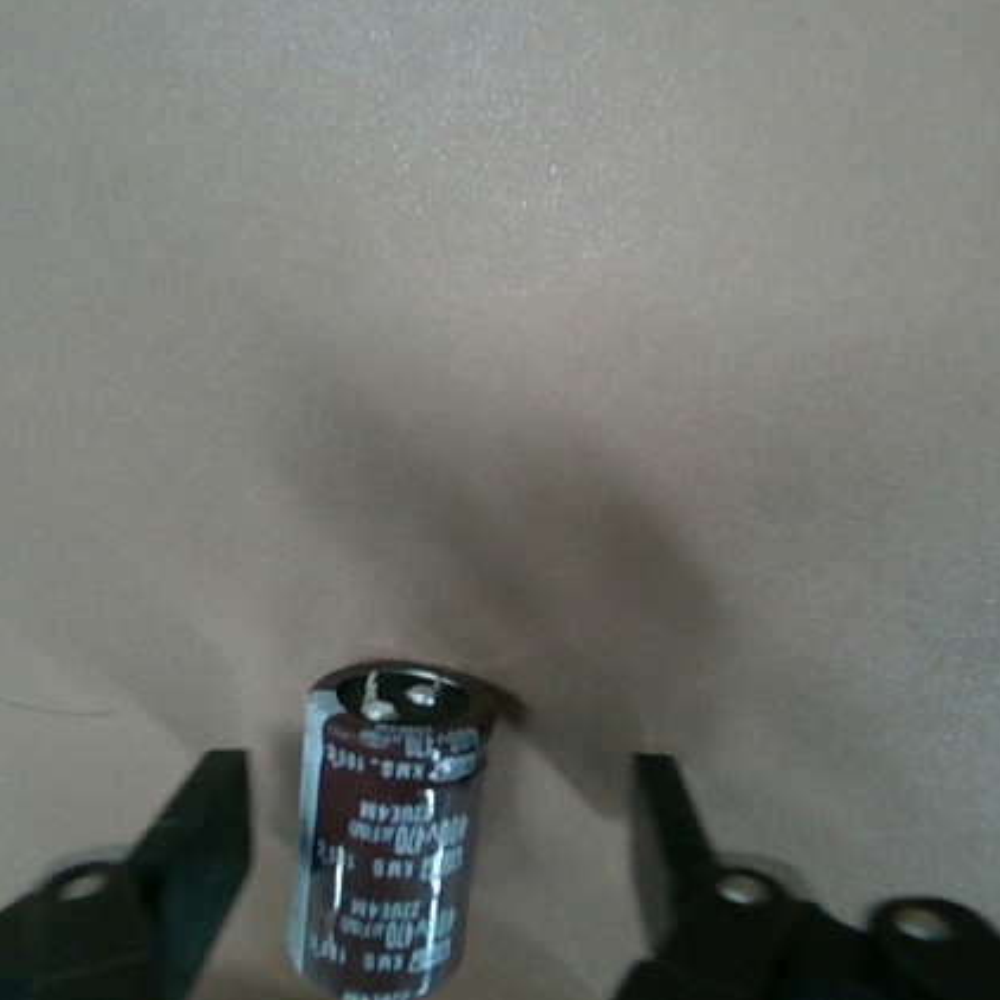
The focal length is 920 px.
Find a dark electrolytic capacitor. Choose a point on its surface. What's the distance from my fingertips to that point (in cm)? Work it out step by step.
Where the fingertips would meet: at (438, 824), depth ≈ 16.4 cm
Dark electrolytic capacitor: at (396, 733), depth ≈ 13.8 cm
Ahead = object depth - fingertip depth = 13.8 - 16.4 = -2.6 cm
Right of the fingertips ≈ -0.5 cm
Down from the fingertips ≈ -2.4 cm
Straight-line distance = √(ahead² + right² + down²) = √((-2.6)² + (-0.5)² + (-2.4)²) = 3.6 cm
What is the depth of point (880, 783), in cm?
15.3
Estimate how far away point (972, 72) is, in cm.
13.2
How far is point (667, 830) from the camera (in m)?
0.130
